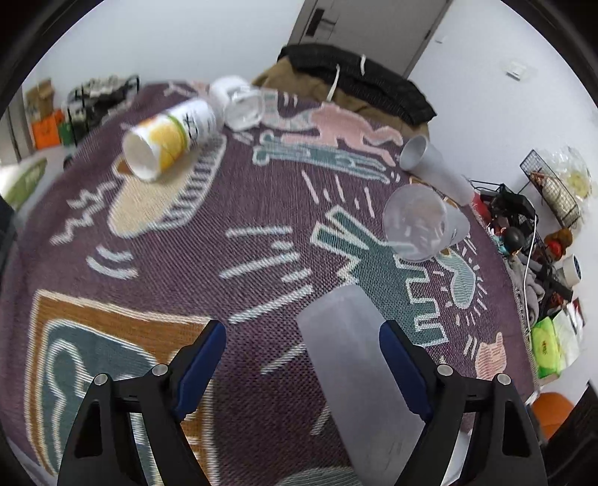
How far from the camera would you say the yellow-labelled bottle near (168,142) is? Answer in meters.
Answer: 0.185 m
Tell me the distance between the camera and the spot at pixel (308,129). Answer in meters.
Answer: 0.369 m
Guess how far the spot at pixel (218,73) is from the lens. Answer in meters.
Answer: 1.126 m
